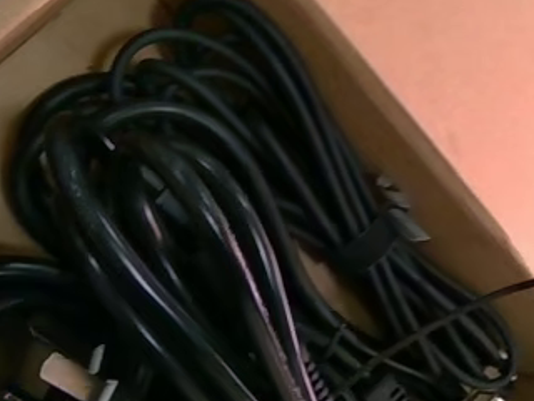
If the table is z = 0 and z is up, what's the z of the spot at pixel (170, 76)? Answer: 0.9 inches
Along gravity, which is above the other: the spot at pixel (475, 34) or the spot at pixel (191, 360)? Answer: the spot at pixel (191, 360)
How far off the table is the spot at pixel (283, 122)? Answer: 1.2 inches
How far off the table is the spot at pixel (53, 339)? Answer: 0.7 inches
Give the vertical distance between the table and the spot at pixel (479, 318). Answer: 1.5 inches
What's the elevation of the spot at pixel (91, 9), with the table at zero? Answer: 0.0 inches
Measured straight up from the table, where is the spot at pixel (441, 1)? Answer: 1.3 inches
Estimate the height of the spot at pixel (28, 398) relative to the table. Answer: 0.6 inches
